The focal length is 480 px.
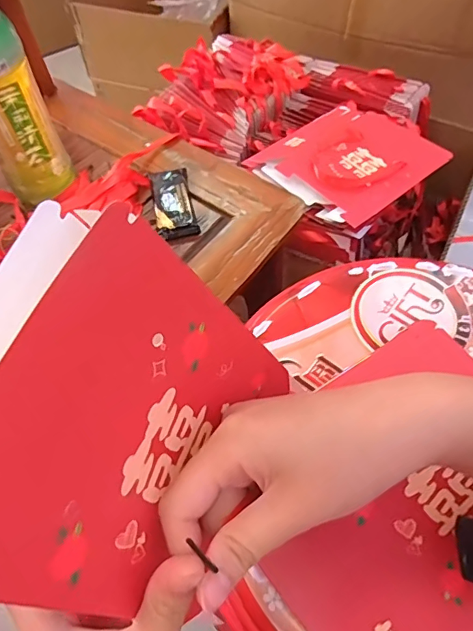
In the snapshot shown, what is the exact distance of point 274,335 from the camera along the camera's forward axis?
33.6 centimetres

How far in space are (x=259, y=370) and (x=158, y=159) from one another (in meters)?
0.365

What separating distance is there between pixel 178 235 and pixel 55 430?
1.061 feet

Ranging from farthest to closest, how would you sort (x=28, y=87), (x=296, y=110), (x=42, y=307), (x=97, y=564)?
(x=296, y=110) → (x=28, y=87) → (x=97, y=564) → (x=42, y=307)

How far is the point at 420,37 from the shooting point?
806 millimetres

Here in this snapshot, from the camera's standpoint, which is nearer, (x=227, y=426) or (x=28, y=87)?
(x=227, y=426)

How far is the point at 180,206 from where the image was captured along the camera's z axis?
47.8 cm

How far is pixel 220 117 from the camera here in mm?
692

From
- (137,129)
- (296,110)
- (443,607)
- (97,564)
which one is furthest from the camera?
(296,110)

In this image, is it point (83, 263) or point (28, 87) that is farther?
point (28, 87)

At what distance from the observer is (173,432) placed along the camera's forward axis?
0.206 metres

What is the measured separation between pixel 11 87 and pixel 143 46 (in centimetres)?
77.3

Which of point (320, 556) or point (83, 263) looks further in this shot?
point (320, 556)

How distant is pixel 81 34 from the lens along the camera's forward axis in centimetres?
106.8

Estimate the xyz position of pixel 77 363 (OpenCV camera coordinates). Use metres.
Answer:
(-0.055, 0.017, 0.167)

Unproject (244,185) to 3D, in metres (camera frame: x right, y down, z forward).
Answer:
(0.008, -0.137, 0.508)

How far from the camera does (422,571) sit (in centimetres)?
25.2

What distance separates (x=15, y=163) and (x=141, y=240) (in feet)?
1.100

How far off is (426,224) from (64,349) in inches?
30.16

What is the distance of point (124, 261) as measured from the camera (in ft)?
0.563

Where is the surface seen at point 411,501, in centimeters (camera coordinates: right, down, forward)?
(9.9, 10.5, 27.1)

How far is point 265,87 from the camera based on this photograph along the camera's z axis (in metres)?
0.731

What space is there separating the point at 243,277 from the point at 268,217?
0.251ft
